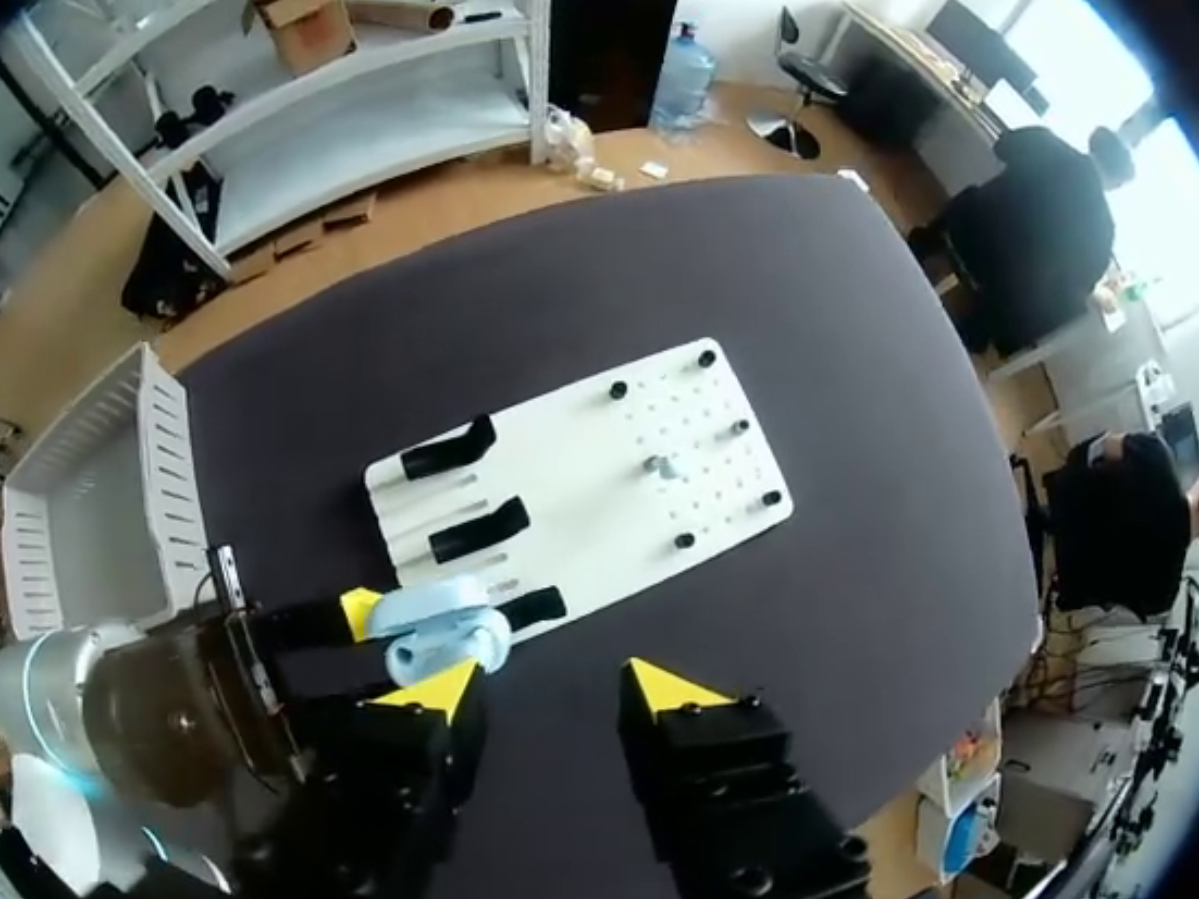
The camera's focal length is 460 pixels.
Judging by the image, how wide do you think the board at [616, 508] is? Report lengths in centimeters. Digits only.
15.8

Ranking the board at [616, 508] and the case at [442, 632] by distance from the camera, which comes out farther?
board

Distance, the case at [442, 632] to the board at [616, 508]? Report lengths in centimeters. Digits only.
18.7

